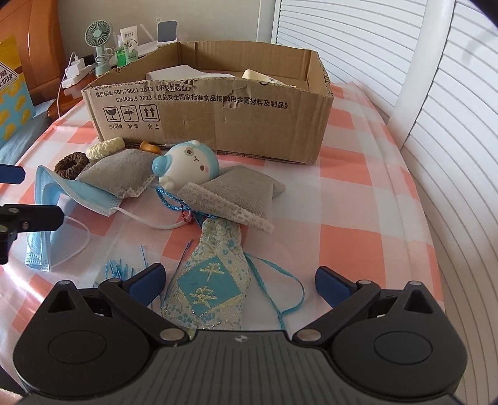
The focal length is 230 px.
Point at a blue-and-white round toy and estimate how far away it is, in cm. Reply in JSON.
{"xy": [189, 162], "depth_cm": 15.9}
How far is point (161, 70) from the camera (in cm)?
30.3
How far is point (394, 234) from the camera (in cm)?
17.1
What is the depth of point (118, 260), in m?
0.15
